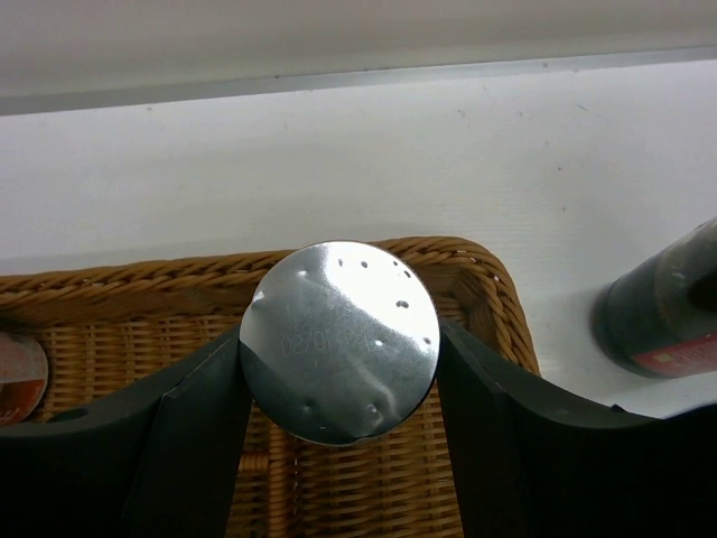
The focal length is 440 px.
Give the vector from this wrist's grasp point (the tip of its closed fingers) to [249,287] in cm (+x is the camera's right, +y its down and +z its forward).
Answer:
(-5.7, -1.1, 9.6)

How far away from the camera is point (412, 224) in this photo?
306 millimetres

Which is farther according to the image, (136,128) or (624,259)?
(136,128)

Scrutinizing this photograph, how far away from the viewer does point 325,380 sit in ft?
0.393

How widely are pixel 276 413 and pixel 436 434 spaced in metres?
0.164

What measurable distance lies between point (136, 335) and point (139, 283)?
2.39 inches

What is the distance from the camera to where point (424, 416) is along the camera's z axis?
10.11 inches

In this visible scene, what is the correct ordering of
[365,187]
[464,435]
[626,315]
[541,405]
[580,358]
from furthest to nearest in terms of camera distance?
[365,187] → [580,358] → [626,315] → [464,435] → [541,405]

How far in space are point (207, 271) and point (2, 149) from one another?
10.00 inches

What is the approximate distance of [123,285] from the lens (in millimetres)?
242

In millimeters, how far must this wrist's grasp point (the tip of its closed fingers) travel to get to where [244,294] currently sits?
122

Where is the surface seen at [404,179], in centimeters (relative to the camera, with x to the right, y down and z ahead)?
(3.2, -6.7, 31.8)

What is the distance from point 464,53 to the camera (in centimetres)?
36.3

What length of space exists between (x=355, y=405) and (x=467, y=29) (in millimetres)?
332

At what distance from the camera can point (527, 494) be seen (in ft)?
0.221

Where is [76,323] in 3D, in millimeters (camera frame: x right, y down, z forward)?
(-184, 33, 283)

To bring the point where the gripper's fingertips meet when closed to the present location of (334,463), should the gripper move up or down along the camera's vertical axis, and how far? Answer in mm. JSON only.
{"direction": "down", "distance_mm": 89}

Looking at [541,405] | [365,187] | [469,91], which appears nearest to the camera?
[541,405]

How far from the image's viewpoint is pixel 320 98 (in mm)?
347

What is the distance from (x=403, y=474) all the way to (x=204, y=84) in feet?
1.098

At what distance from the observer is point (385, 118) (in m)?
0.337

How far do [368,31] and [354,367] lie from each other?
307 mm

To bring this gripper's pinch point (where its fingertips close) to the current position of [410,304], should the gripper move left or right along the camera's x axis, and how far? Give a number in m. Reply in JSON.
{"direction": "right", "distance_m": 0.019}

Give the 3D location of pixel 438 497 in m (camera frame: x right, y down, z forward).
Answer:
(0.043, 0.124, 0.242)

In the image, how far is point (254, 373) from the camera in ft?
0.396

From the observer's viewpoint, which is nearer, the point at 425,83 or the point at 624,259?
the point at 624,259

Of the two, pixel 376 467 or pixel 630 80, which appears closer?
pixel 376 467
